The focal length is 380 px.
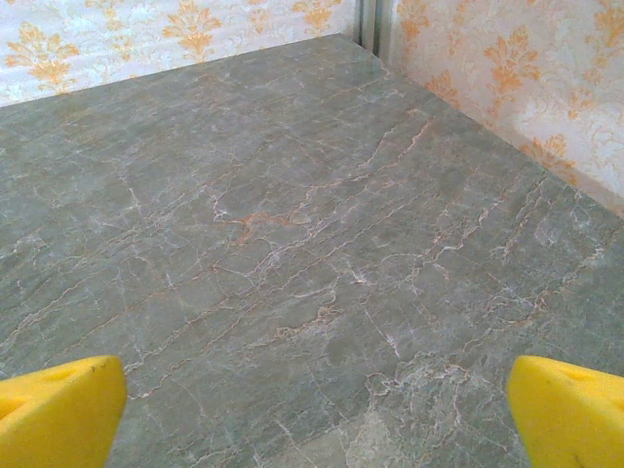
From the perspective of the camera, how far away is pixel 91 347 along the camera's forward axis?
18.7 centimetres

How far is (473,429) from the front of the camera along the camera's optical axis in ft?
0.511

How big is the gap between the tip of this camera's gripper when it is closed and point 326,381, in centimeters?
8.5

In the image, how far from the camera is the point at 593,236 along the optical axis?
0.227 m

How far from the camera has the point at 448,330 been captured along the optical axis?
0.187 metres

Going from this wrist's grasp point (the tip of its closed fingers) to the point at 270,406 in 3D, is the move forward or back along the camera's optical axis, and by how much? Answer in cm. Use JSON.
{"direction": "forward", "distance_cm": 7.2}

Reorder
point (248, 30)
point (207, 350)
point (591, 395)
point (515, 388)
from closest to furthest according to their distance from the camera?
point (591, 395), point (515, 388), point (207, 350), point (248, 30)

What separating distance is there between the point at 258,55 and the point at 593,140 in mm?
336

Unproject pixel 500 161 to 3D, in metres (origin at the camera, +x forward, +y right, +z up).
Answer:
(0.280, 0.136, 0.051)

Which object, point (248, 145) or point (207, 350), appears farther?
point (248, 145)

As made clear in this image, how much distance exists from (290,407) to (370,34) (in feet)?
1.415

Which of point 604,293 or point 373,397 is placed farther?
point 604,293

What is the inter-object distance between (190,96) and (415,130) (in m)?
0.216

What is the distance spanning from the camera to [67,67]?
37.0 cm

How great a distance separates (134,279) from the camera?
215mm

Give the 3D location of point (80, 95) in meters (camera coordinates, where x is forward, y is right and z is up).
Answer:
(0.376, -0.235, 0.135)

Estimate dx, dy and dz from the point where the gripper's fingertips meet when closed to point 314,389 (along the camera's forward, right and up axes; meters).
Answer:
(0.076, -0.001, -0.036)

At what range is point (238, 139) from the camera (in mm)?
309

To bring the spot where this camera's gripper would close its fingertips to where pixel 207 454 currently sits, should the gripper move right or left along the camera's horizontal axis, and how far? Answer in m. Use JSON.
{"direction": "left", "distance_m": 0.044}

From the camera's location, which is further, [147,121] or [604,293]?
[147,121]

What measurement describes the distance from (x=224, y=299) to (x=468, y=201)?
16.6 centimetres

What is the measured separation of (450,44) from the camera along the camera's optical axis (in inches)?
14.89

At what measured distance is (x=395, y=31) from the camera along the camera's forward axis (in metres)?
0.449

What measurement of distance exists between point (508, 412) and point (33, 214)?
30.2 centimetres

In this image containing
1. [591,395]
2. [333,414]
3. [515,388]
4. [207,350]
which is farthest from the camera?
[207,350]

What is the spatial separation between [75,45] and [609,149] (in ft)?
1.532

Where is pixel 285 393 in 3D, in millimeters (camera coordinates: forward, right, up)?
(169, -14, -72)
